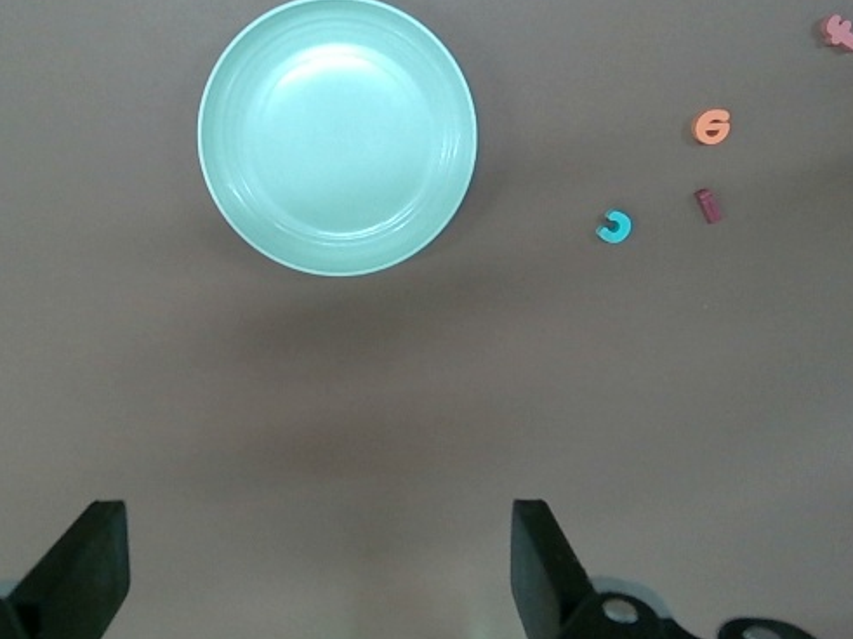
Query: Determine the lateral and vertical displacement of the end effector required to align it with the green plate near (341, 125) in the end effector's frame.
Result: 0.6 cm left and 13.3 cm up
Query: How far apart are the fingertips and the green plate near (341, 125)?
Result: 36.6 cm
